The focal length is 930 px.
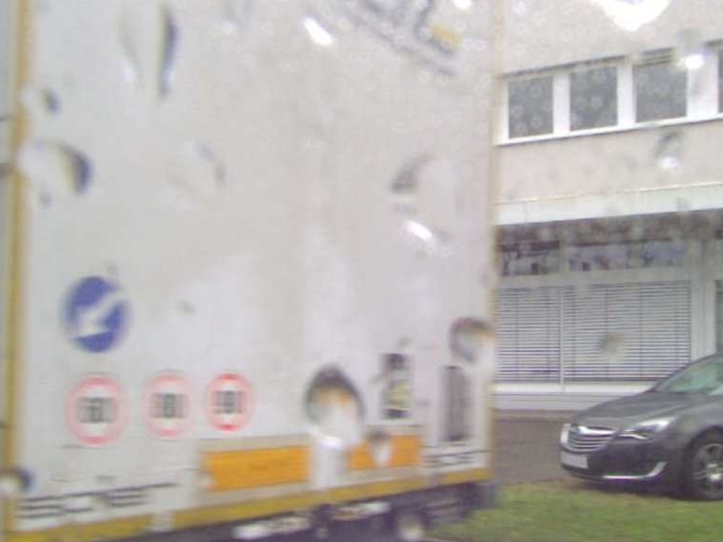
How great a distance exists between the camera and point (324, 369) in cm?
324

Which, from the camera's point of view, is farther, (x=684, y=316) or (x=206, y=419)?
(x=684, y=316)

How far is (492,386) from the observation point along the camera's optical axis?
410cm

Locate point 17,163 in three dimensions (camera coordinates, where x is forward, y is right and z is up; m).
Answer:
(2.25, -0.80, 0.24)

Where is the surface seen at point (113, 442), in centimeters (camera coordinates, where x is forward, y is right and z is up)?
(249, -66, -44)

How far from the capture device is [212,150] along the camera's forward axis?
285cm

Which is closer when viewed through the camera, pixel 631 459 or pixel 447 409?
pixel 447 409

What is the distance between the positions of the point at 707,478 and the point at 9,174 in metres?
7.92

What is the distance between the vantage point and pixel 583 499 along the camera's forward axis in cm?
851

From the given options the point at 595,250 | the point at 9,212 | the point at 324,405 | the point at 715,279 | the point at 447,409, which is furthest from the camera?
the point at 595,250

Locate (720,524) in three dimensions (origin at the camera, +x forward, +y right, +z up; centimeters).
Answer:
(715, 288, -194)

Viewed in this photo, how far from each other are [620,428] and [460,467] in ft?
17.4

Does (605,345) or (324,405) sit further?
(605,345)

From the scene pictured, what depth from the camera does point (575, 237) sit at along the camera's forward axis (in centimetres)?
2005

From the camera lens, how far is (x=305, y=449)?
3126mm

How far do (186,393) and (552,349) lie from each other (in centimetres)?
1807

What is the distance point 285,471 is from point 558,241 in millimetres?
17932

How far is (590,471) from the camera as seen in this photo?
903 cm

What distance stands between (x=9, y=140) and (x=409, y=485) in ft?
6.77

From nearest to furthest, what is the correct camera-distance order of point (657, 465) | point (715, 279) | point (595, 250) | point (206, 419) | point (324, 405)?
point (206, 419)
point (324, 405)
point (657, 465)
point (715, 279)
point (595, 250)

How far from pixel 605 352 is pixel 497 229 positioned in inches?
635

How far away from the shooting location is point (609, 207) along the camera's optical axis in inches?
694

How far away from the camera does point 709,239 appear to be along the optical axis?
1860 centimetres
